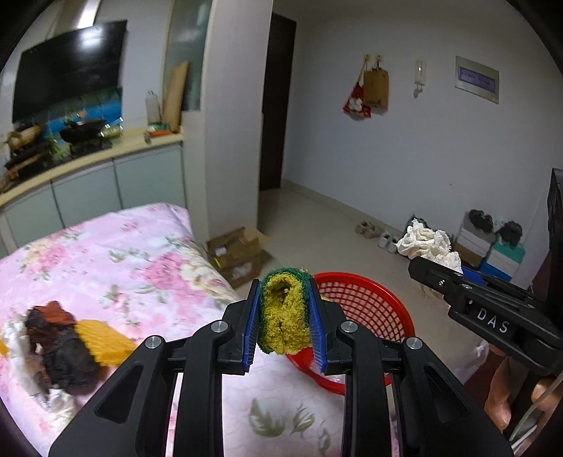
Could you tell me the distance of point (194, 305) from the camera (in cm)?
24.3

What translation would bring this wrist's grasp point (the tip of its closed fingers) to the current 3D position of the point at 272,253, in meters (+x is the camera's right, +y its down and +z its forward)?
(-0.061, 0.102, 1.331)

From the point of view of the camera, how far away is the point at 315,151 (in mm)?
2090

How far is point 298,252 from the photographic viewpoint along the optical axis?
149.7cm

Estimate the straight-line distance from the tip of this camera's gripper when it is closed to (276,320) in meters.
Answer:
0.03

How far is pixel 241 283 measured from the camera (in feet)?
3.86

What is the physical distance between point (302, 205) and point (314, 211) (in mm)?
161

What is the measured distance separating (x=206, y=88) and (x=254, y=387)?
3.134 ft

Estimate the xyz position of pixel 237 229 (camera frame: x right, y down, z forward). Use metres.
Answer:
(-0.245, -0.022, 1.198)

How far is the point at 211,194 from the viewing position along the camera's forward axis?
983mm

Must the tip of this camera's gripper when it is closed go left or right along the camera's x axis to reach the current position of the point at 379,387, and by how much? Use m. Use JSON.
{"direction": "right", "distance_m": 0.028}

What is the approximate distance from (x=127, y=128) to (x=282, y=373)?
1.66m

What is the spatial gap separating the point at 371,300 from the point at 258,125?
0.94m

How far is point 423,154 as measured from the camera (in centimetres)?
134.7

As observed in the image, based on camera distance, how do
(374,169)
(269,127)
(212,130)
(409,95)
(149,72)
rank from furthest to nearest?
(269,127) → (374,169) → (409,95) → (149,72) → (212,130)

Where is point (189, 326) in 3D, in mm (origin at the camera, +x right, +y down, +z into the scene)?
(-105, 107, 217)

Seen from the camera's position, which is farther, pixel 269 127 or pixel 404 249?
pixel 269 127

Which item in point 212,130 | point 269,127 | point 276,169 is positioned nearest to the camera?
point 212,130

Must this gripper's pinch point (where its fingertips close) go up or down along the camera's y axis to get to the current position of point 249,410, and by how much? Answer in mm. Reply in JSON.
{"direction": "down", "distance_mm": 127}

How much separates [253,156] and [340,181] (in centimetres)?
121.5

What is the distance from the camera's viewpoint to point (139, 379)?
4.7 cm

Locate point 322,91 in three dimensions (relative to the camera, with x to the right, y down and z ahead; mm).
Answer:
(397, -1363, 1743)

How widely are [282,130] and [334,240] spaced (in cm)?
134.8

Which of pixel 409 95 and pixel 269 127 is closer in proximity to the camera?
pixel 409 95

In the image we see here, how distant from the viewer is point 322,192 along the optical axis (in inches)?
87.70

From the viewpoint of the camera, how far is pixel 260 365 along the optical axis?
19.1cm

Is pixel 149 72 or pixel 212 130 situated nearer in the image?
pixel 212 130
